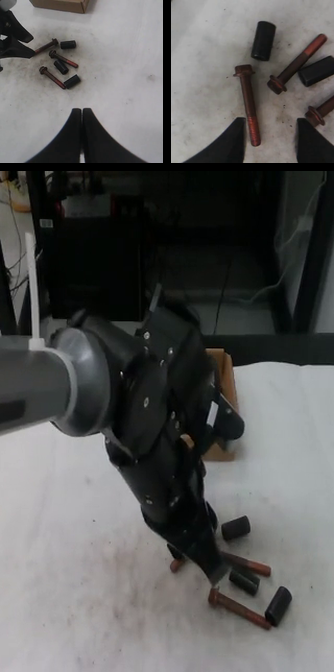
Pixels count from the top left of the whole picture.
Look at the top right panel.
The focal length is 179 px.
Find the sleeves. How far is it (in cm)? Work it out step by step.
Pixel: (263, 40)
Opposite edges: (259, 60), (267, 22)
Size in pixels = sqrt((267 - 259)^2 + (60 - 22)^2) = 39 px
Physical size: about 3.5 cm
Depth = focal length * physical size / size in pixels = 179 * 3.5 / 39 = 16.1 cm
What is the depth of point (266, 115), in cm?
17.0
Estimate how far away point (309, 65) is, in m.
0.164
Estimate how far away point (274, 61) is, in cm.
17.3
